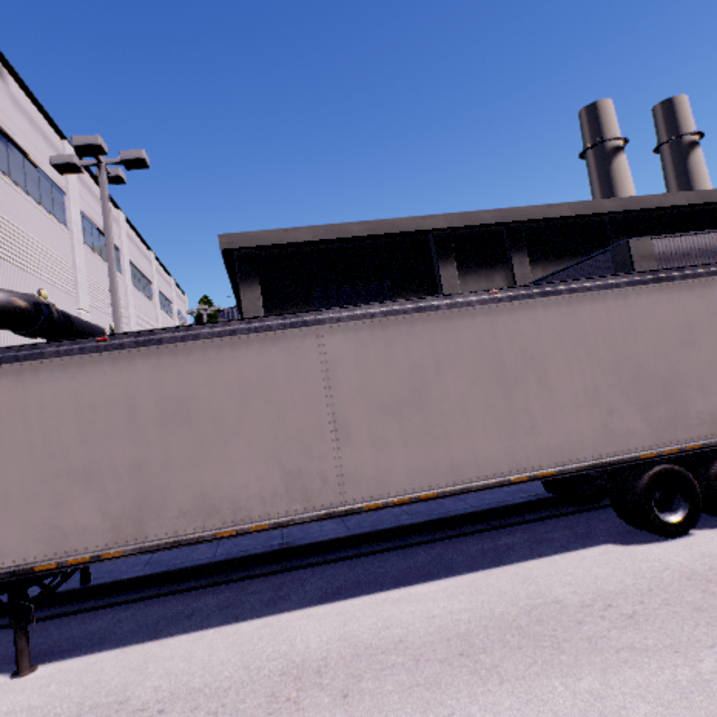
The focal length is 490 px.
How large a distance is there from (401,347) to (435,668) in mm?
3827

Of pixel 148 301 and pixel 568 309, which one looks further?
pixel 148 301

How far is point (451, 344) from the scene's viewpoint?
7.24m

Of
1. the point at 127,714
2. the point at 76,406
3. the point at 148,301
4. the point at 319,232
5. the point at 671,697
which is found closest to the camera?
the point at 671,697

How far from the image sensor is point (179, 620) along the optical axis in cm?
706

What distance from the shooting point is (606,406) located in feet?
25.0

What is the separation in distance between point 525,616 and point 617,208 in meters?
26.4

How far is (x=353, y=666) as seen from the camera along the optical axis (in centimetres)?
535

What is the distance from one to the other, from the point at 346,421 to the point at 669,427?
5.00 meters

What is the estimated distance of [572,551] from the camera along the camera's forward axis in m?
7.72

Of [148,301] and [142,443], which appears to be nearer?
[142,443]

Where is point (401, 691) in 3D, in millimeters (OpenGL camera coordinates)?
(401, -3154, -4831)

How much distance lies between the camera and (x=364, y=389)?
6949mm

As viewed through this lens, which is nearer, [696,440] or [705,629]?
[705,629]

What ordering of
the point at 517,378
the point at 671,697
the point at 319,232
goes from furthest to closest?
1. the point at 319,232
2. the point at 517,378
3. the point at 671,697

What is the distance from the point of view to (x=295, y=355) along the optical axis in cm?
681

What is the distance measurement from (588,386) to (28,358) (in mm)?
7818

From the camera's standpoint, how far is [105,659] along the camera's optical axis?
6205 mm

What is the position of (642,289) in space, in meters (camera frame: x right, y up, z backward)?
(4.43, 1.10, -7.89)

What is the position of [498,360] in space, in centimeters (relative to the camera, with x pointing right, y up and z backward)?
(205, -1, -736)

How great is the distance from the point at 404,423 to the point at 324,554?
340 centimetres

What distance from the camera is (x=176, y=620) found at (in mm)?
7069

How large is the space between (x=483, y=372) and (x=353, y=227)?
59.3ft
